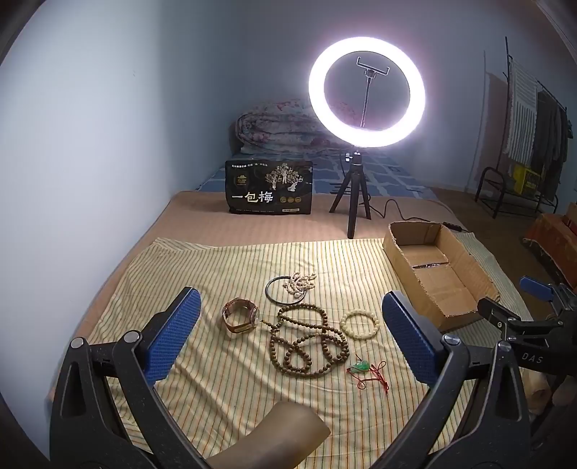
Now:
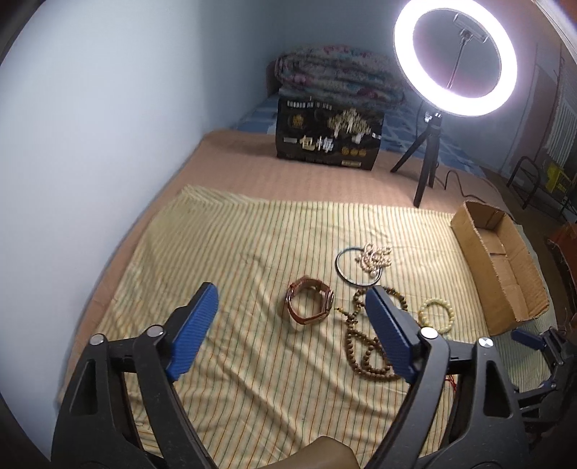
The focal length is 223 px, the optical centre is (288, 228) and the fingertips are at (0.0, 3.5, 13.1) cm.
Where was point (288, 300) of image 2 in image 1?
[225, 316]
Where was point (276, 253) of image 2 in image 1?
[219, 284]
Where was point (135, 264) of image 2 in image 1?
[117, 295]
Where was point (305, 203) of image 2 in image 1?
[246, 246]
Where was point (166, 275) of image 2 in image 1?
[139, 302]
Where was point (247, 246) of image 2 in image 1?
[198, 280]
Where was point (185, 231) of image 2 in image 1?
[154, 271]
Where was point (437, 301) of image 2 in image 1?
[360, 312]
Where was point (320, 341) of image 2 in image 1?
[249, 345]
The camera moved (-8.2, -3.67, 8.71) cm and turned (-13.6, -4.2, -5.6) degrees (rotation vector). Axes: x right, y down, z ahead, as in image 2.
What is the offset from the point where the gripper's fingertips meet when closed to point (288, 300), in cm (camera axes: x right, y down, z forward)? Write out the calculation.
Same point in image 1: (225, 316)
Lens distortion: too large to triangulate
Depth by eye ≈ 24.3 cm
Right of the camera ≈ 0.0 cm
Down from the camera ≈ 8.1 cm
Offset = (right, down, depth) − fingertips = (0.0, 8.1, 24.3) − (0.0, 3.5, 13.1) = (0.0, 4.6, 11.2) cm
Would closing now pinch that exact spot? no
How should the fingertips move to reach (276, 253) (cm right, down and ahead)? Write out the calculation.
Same point in image 1: (219, 284)
Lens distortion: too large to triangulate
Depth by eye ≈ 30.4 cm
Right of the camera = (x − centre x) × depth / focal length = (276 − 288) × 30.4 / 223 = -1.6 cm
Down from the camera = (y − centre y) × depth / focal length = (253 − 228) × 30.4 / 223 = 3.4 cm
Offset = (right, down, depth) − fingertips = (-1.6, 3.4, 30.4) − (0.0, 3.5, 13.1) = (-1.6, -0.1, 17.3) cm
Would closing now pinch that exact spot? no
